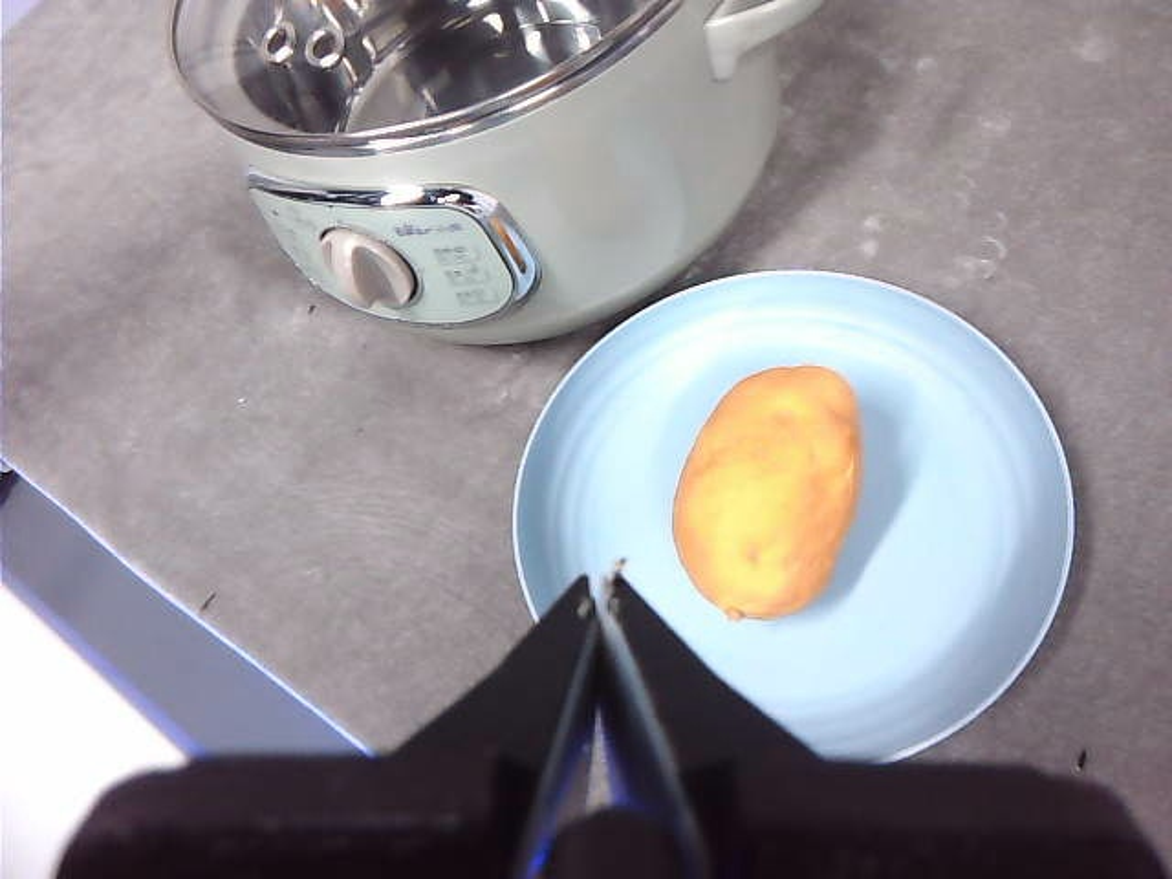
To drag the light-blue plate seen at (x=938, y=605) toward the middle of the image, which side of it do you hold, left or right? left
Using screen coordinates where y increases downward, is the dy needed to move a cursor from the handle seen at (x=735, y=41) to the orange-brown potato negative or positive? positive
Does the left side of the frame lie nearer to the orange-brown potato than the right side does? no
Were the orange-brown potato exchanged with an item placed at the very middle of the picture, in which direction, right or left, would the orange-brown potato be carried? left
